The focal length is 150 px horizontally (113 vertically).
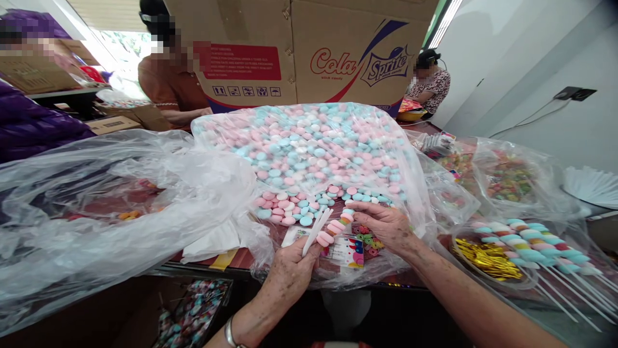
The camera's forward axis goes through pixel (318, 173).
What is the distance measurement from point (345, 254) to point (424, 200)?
20.8 centimetres

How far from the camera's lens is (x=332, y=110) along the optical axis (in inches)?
16.41

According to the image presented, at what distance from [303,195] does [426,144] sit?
0.490 m

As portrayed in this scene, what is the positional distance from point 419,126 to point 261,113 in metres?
1.073

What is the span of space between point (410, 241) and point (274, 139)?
0.353 m

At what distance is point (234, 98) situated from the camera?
463mm

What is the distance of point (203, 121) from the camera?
1.077 ft

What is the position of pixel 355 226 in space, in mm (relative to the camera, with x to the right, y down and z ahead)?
(83, 159, 341)

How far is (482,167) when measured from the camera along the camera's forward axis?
449mm

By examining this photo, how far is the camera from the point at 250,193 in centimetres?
26.1

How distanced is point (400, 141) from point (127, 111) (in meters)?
1.926

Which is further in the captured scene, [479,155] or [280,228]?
[479,155]

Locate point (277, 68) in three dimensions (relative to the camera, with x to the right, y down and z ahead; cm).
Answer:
(-11.7, -39.3, 43.1)

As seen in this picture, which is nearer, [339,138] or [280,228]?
[280,228]

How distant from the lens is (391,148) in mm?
389

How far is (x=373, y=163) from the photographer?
39.5 cm

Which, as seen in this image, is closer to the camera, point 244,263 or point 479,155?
point 244,263

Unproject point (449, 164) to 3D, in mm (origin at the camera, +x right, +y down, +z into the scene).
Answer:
(445, -39, 516)

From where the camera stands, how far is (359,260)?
0.896 feet

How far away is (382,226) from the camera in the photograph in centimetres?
24.0

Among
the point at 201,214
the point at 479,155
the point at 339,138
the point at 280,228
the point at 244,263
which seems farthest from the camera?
the point at 479,155

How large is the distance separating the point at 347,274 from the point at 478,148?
59.7 cm

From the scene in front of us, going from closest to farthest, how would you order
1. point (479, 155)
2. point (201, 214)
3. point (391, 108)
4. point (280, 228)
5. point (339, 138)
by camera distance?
point (201, 214) → point (280, 228) → point (339, 138) → point (479, 155) → point (391, 108)
